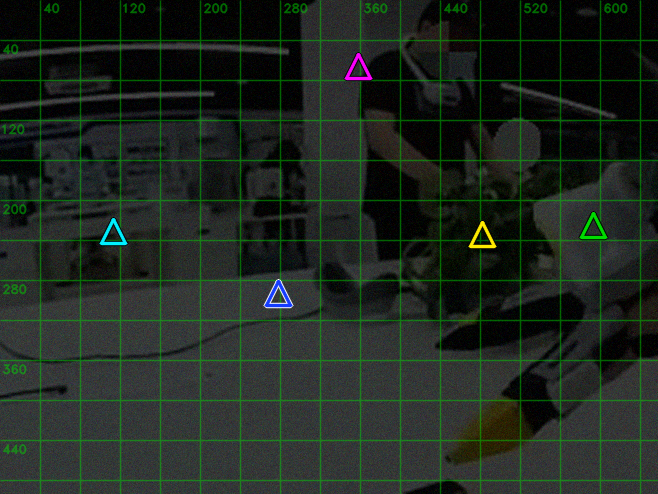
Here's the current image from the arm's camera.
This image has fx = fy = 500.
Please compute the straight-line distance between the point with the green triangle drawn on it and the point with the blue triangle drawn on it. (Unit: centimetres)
The 3D distance between the point with the green triangle drawn on it and the point with the blue triangle drawn on it comes to 87.6 centimetres.

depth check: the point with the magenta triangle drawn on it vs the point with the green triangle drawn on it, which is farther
Of the point with the magenta triangle drawn on it and the point with the green triangle drawn on it, the more distant from the viewpoint is the point with the magenta triangle drawn on it.

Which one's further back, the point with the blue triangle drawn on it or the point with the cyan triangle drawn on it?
From the camera's viewpoint, the farther of the point with the blue triangle drawn on it and the point with the cyan triangle drawn on it is the point with the cyan triangle drawn on it.

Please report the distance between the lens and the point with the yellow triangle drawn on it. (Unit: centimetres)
The camera's distance to the point with the yellow triangle drawn on it comes out to 81.4 centimetres.

